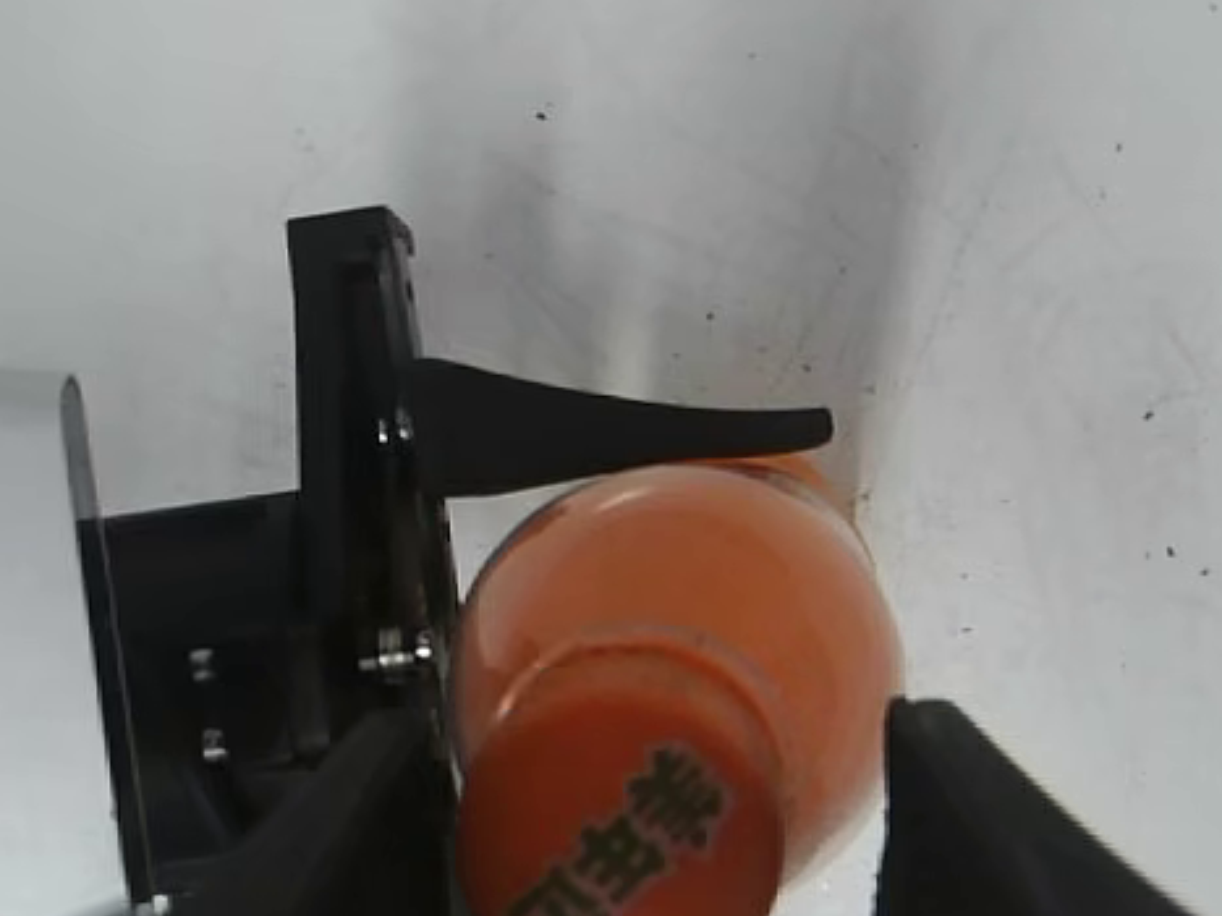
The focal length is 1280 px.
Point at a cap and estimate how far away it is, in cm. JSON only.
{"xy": [621, 804], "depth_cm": 10.7}
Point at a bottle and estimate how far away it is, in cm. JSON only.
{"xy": [679, 660], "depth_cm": 11.3}
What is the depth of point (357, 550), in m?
0.208
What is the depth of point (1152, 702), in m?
0.333
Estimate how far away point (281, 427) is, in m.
0.360
